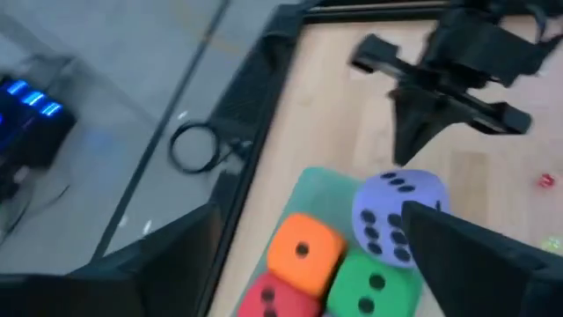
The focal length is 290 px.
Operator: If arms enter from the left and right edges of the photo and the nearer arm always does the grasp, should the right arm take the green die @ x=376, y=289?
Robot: yes
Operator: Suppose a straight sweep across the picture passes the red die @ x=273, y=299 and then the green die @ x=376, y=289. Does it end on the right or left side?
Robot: right
